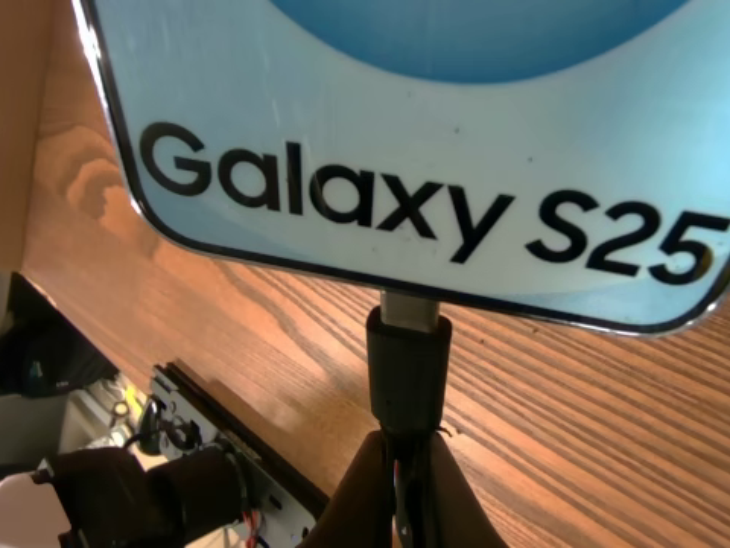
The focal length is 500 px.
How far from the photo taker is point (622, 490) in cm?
25.2

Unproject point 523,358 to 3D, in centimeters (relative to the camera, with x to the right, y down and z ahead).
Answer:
(9.4, 5.0, 28.5)

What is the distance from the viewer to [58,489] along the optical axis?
0.30m

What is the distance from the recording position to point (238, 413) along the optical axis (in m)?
0.45

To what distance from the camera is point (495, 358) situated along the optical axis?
0.30m

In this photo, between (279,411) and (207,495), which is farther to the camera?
(279,411)

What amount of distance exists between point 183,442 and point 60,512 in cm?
15.2

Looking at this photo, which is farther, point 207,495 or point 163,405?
point 163,405

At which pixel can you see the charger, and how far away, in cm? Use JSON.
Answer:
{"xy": [409, 373], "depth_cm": 8.3}

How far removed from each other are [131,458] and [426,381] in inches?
12.92

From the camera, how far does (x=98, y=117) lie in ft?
1.97

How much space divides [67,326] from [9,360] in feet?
0.95

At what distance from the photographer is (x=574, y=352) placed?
26.6cm

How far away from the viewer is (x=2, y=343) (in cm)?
204.2

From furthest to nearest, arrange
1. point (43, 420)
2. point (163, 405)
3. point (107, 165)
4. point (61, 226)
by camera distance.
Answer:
point (43, 420), point (61, 226), point (107, 165), point (163, 405)

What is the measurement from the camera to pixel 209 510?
0.36m

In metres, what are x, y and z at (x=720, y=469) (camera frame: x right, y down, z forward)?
(0.172, 0.095, 0.224)

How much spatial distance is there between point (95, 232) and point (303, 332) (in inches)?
14.07

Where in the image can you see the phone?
[426,92]
